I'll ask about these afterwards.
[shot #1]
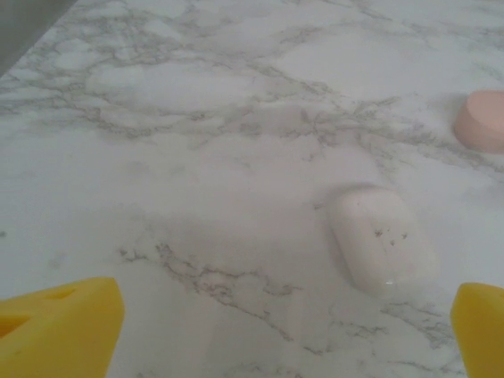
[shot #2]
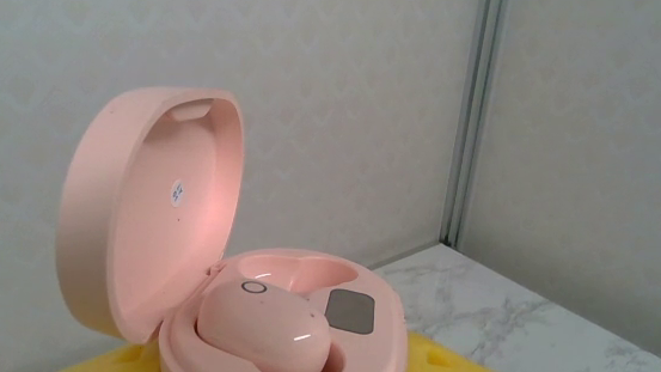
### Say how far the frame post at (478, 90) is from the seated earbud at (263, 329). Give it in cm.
Around 89 cm.

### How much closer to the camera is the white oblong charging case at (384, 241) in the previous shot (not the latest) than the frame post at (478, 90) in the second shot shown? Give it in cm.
66 cm.

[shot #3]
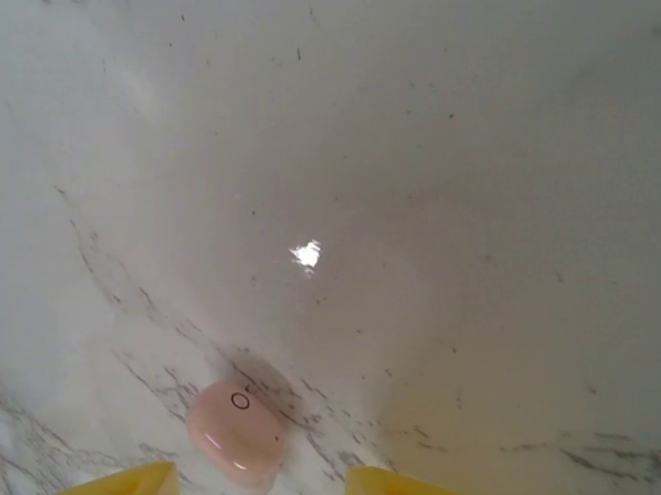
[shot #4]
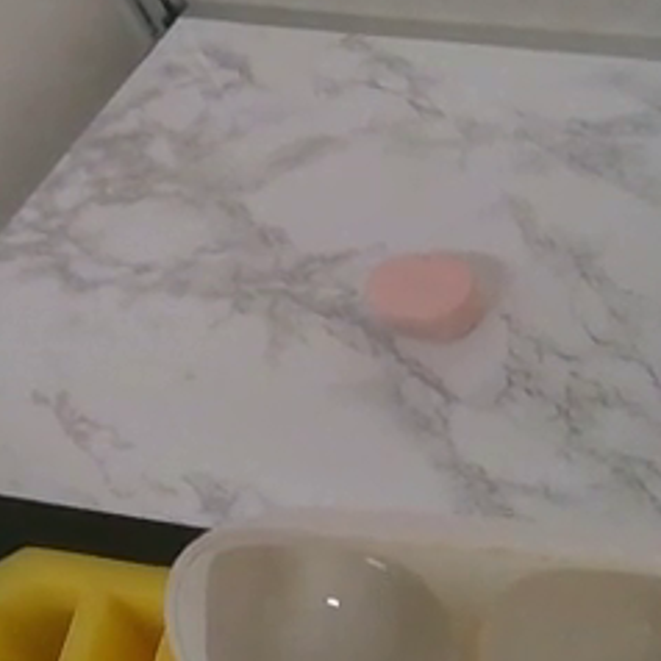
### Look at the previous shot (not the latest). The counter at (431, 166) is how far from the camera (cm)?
Around 7 cm.

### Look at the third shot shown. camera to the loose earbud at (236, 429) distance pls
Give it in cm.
Around 10 cm.

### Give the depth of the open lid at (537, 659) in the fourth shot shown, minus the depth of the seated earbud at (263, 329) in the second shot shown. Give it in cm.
3 cm.

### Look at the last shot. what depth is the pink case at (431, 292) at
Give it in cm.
Around 57 cm.

